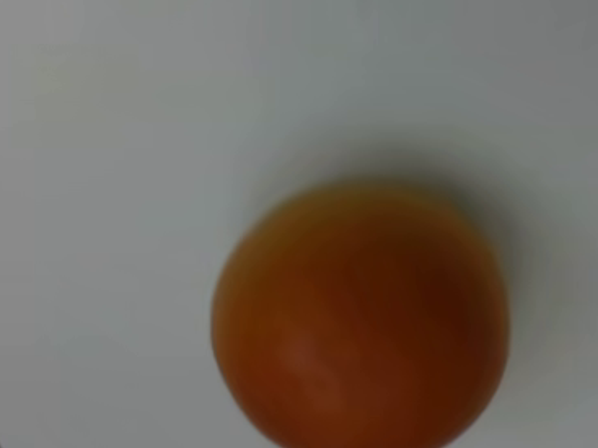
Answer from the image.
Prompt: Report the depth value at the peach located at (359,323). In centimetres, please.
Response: 18.7 cm

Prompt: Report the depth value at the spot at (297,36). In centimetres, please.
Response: 22.6 cm

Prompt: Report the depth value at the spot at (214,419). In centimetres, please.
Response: 27.0 cm

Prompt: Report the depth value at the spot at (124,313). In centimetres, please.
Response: 26.0 cm

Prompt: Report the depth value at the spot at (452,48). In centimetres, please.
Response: 22.3 cm

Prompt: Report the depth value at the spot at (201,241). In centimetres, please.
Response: 24.9 cm

